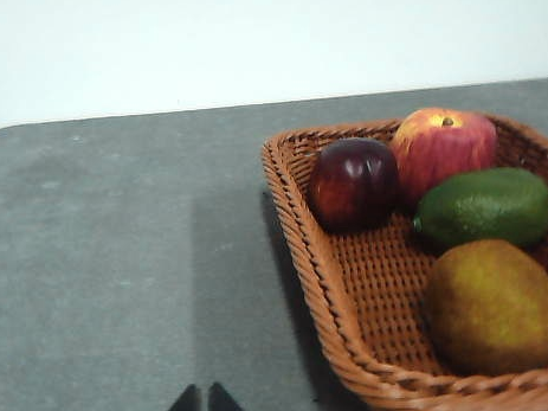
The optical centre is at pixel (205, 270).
Input: Where does the red apple lie, in m, relative to the point between the gripper's closed fingertips? Use camera axes x right, y down, z forward.
Output: (0.157, -0.110, 0.234)
Input: State the position of the yellowish fruit relative to the fingertips of the gripper as x, y, z values in m, with the camera axes being x right, y down, z forward.
Output: (0.131, -0.014, 0.122)
